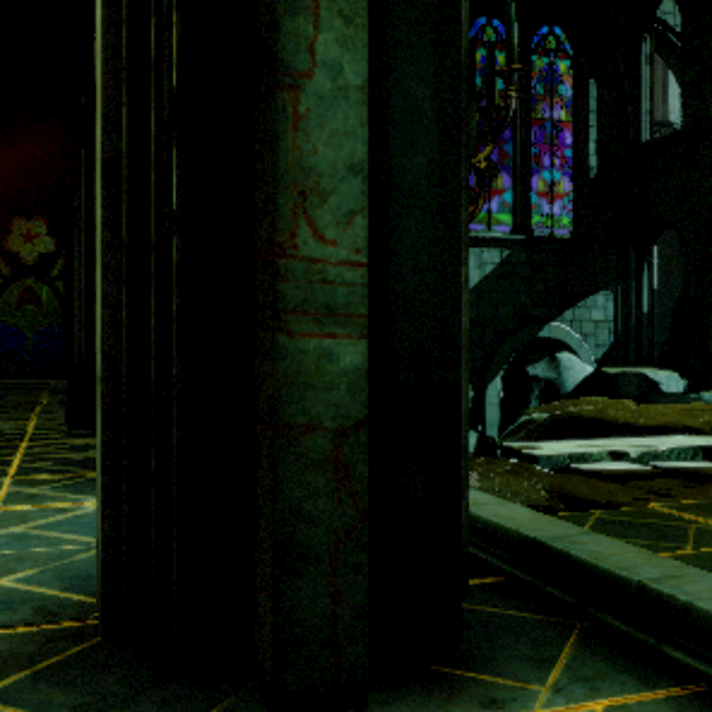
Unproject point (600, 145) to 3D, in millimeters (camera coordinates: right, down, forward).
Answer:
(7486, -6565, 24272)

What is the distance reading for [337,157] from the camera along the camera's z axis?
183 centimetres

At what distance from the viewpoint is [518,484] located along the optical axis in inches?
251

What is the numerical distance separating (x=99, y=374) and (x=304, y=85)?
42.0 inches

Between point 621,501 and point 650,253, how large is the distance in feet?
66.0

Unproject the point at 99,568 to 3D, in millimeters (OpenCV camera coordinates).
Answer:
(-779, 640, 2292)

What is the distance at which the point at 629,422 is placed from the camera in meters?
10.1

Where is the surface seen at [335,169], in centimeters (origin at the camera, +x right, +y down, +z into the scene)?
(-5, -45, 183)

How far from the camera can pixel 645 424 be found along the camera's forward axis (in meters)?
9.98

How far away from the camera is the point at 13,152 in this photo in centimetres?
1473

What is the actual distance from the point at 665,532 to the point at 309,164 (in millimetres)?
4187

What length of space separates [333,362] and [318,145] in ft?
1.69

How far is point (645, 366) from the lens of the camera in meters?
24.7

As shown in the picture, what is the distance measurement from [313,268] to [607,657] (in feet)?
4.58

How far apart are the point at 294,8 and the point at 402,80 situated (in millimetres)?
398

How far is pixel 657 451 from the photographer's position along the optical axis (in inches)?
330

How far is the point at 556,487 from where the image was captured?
704cm

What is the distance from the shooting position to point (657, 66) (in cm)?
3146
